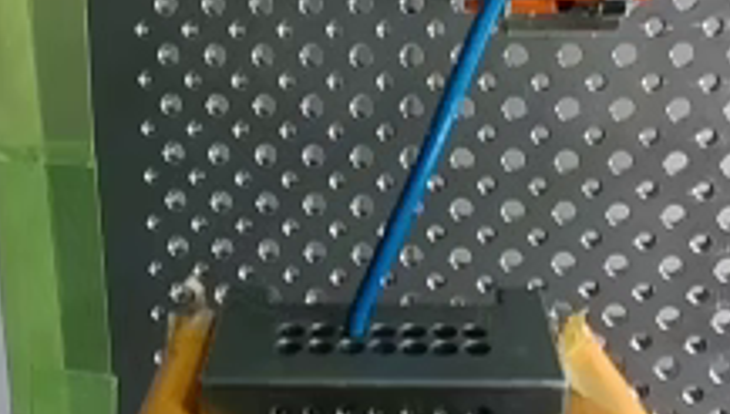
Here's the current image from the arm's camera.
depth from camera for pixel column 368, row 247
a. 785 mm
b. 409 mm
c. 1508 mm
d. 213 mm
b
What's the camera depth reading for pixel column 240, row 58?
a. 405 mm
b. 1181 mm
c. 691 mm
a
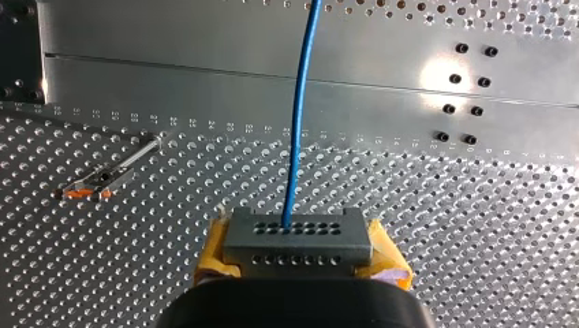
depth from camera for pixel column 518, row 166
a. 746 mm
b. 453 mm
b
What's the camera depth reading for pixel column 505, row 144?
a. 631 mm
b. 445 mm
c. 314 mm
b
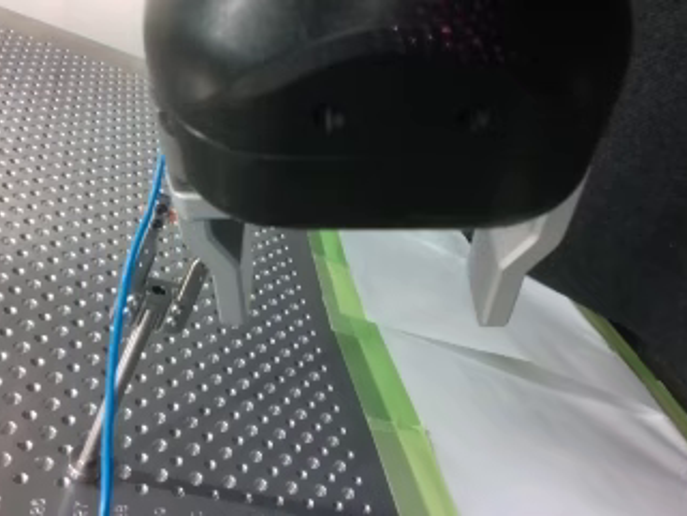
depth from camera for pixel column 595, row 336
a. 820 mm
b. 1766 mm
a
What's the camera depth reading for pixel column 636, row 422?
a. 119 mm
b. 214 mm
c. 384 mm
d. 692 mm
d
